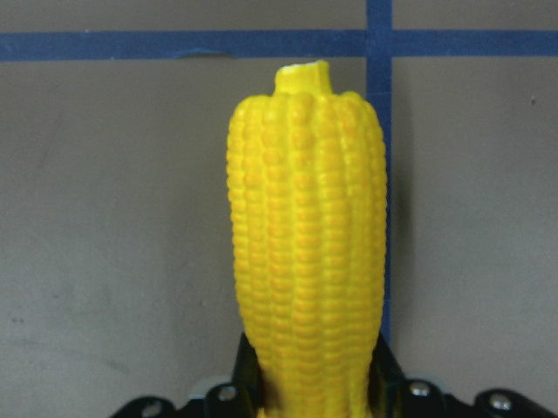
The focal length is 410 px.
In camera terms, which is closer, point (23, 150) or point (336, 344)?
point (336, 344)

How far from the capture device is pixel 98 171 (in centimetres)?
14.9

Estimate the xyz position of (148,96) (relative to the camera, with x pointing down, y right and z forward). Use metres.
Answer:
(-0.042, -0.048, 0.147)

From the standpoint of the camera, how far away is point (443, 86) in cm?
15.4

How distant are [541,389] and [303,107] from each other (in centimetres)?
16.7

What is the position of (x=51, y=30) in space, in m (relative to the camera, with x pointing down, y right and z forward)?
(-0.063, -0.080, 0.141)

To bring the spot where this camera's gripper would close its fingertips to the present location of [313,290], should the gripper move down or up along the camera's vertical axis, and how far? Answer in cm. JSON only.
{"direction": "up", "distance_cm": 3.5}

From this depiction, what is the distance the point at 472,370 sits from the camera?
0.569 ft

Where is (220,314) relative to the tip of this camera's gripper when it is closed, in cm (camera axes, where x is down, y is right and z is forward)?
(-1.6, -3.6, 0.1)

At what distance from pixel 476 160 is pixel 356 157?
2.85 inches

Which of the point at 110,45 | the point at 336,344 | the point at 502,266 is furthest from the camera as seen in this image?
the point at 502,266

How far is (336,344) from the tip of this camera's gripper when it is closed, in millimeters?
42

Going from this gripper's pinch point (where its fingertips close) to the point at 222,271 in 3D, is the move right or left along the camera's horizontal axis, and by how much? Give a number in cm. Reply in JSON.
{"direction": "left", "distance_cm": 3.5}

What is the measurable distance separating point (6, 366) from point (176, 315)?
7.0 centimetres

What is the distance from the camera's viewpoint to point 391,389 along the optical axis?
118 millimetres

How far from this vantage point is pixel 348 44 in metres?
0.15

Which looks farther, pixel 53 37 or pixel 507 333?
pixel 507 333

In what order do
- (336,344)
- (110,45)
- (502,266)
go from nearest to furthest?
(336,344)
(110,45)
(502,266)

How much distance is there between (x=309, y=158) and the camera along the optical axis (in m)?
0.11

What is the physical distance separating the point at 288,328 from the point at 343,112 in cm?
6.6

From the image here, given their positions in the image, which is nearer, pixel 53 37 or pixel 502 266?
pixel 53 37

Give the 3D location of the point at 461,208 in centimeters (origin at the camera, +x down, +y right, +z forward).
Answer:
(-0.1, 7.3, 16.2)

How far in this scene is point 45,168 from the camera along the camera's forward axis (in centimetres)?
14.8

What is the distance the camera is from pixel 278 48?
0.483 ft

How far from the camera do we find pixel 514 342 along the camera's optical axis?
17.3cm

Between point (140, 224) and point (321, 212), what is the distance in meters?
0.08

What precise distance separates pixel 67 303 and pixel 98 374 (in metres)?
0.03
